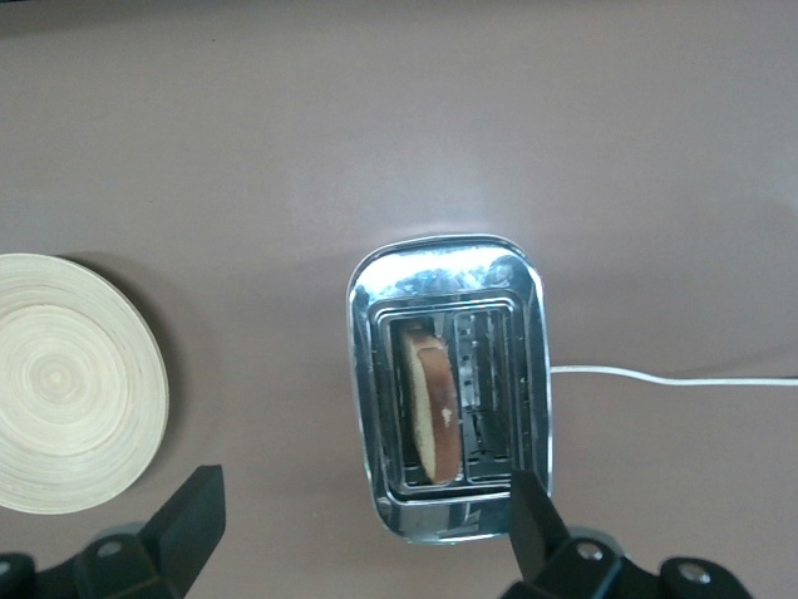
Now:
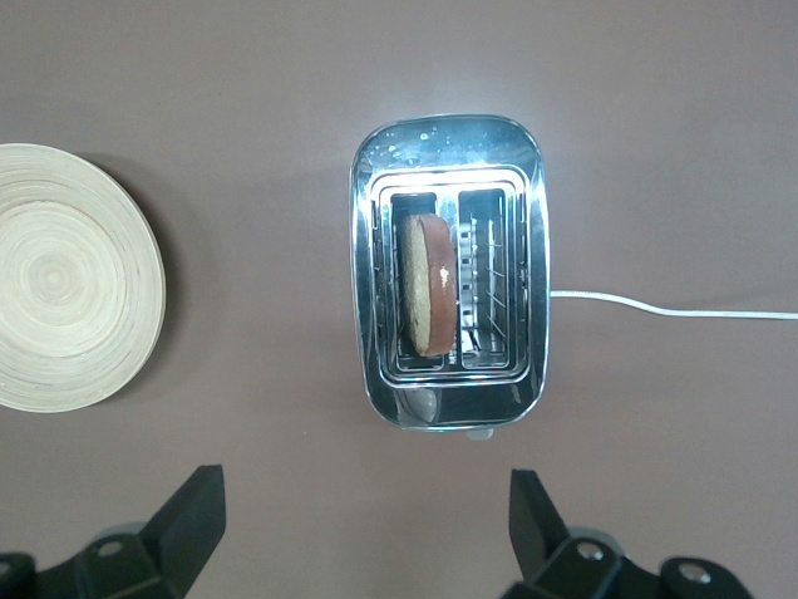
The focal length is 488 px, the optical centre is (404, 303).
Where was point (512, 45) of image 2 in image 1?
[501, 128]
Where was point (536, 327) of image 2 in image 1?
[539, 441]
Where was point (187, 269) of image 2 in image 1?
[188, 361]
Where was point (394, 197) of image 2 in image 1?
[392, 321]
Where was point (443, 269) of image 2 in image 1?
[445, 409]
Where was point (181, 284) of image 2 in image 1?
[183, 376]
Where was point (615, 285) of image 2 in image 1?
[616, 358]
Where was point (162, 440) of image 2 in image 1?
hidden
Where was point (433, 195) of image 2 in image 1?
[431, 318]
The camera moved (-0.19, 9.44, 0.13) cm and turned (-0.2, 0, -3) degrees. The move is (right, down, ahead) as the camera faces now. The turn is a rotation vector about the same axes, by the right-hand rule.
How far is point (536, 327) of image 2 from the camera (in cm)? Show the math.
Match in image 1: (539, 441)
Lens distortion: small
Corrected for the turn = (539, 441) rotated by (0.2, 0, 3) degrees = (532, 446)
Shift in y = 446 - 327 = 119 px
Pixels from centre = 446 - 303 = 143 px
Depth = (focal length * move down - pixels from centre * move ahead) / shift = (488 * 9.44 - 143 * 0.13) / 119 = (4606.72 - 18.59) / 119 = 4588.13 / 119 = 38.6 cm
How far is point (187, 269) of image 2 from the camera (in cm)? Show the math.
Match in image 1: (188, 361)
Lens distortion: small
Corrected for the turn = (188, 361) rotated by (0.2, 0, 3) degrees = (185, 348)
Shift in y = 348 - 269 = 79 px
Pixels from centre = 348 - 303 = 45 px
Depth = (focal length * move down - pixels from centre * move ahead) / shift = (488 * 9.44 - 45 * 0.13) / 79 = (4606.72 - 5.85) / 79 = 4600.87 / 79 = 58.2 cm
